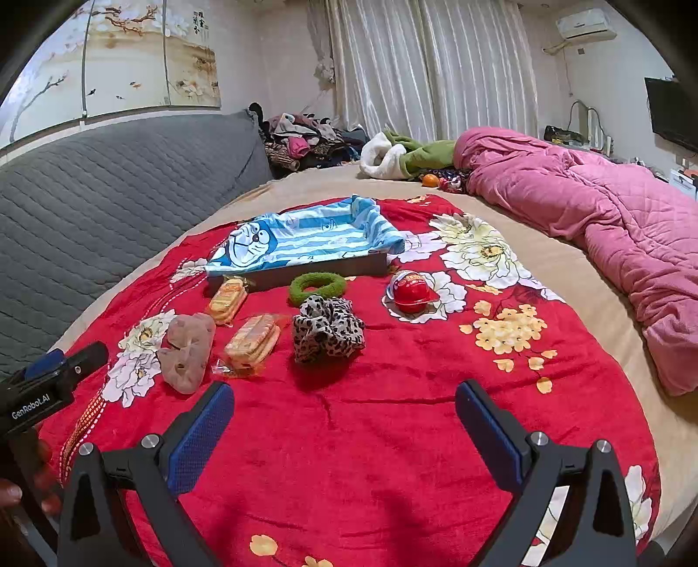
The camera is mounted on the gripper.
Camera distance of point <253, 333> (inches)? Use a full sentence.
Point <253, 333> sits 10.4 inches from the camera.

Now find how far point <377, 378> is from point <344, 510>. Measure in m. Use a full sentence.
The distance separating point <344, 510> and point <377, 378> is roughly 0.121 metres.

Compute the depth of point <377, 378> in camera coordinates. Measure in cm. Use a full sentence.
In camera coordinates, point <377, 378> has a depth of 23.4 centimetres.

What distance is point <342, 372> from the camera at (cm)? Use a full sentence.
From the lens, point <342, 372> is about 24.1 centimetres away.

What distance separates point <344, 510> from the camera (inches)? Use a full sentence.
From the viewpoint of this photo, point <344, 510> is 5.4 inches away.

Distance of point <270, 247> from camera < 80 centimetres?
yep

